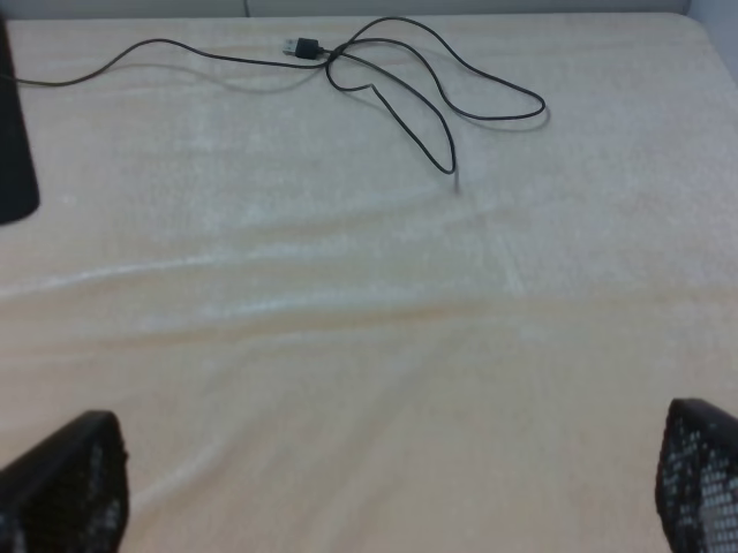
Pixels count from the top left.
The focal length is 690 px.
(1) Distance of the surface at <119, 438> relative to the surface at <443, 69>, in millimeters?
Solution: 515 millimeters
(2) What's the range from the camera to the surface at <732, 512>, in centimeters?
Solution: 10.2 centimeters
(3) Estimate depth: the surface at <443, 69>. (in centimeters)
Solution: 57.9 centimeters
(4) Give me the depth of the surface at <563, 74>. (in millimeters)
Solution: 579 millimeters
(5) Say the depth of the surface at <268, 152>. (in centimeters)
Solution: 51.6 centimeters
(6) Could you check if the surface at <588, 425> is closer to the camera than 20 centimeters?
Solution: nope
